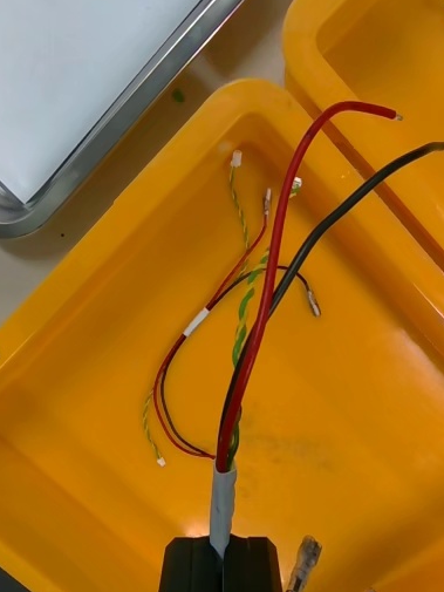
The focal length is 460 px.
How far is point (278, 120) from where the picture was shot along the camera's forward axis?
216mm

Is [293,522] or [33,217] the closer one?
[33,217]

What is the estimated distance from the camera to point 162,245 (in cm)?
29.5

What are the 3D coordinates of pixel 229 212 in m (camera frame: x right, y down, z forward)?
(0.004, -0.051, 0.290)

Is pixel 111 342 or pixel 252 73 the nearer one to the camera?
pixel 252 73

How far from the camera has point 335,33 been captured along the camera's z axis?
0.808 ft

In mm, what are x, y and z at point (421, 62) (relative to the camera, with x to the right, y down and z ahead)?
(113, -132, 268)

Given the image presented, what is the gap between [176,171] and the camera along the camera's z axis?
0.730 ft

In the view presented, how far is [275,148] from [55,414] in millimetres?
229

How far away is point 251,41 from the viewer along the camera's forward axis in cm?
27.4

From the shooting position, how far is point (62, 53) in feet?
0.898

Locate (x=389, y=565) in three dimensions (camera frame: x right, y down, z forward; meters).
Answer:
(0.128, 0.206, 0.337)

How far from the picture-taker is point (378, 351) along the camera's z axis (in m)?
0.303

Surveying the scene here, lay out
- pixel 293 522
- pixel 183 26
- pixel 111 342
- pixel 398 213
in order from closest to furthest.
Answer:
pixel 398 213, pixel 183 26, pixel 111 342, pixel 293 522

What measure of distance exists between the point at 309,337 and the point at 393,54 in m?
0.171

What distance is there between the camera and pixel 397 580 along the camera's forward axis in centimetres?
33.3

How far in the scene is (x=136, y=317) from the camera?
1.000 feet

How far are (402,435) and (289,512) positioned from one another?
9.9cm

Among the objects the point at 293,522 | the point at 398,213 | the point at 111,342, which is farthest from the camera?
the point at 293,522

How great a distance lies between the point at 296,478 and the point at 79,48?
0.309m

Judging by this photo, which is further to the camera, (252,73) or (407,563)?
(407,563)

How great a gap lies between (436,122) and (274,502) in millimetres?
272

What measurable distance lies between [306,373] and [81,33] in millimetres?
246
